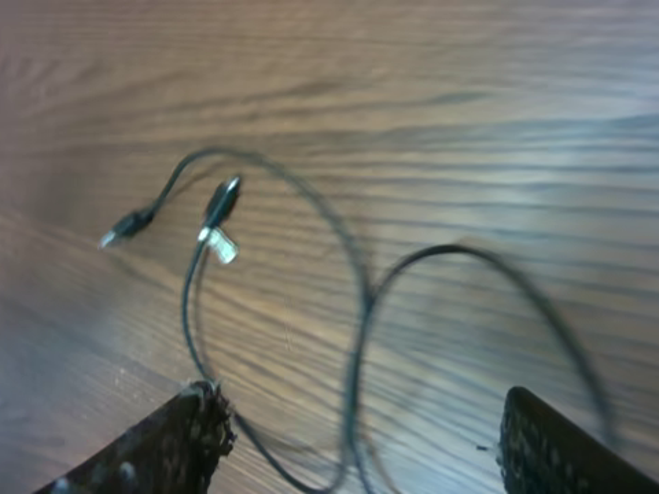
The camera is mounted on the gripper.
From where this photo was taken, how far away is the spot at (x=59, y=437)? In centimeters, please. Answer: roughly 36.9 centimetres
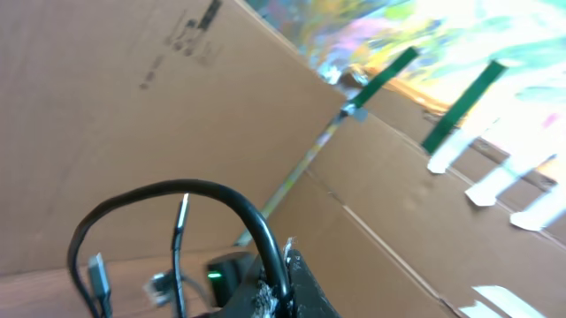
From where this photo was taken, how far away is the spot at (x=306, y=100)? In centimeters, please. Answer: roughly 87.4 centimetres
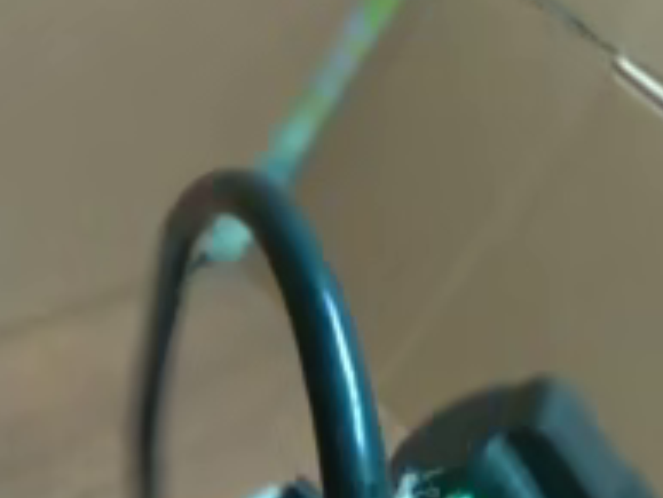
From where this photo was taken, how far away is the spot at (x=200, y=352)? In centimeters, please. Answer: roughly 110.7 centimetres
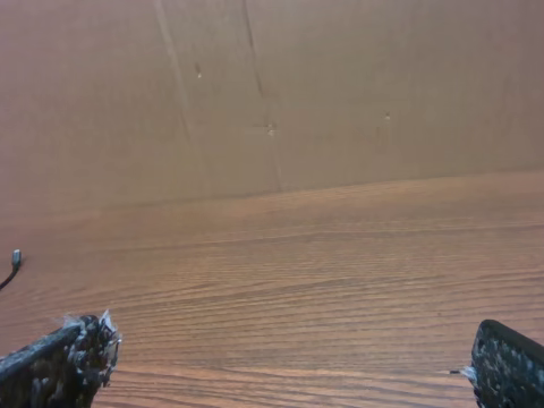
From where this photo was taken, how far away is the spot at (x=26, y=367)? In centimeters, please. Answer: roughly 6.9 centimetres
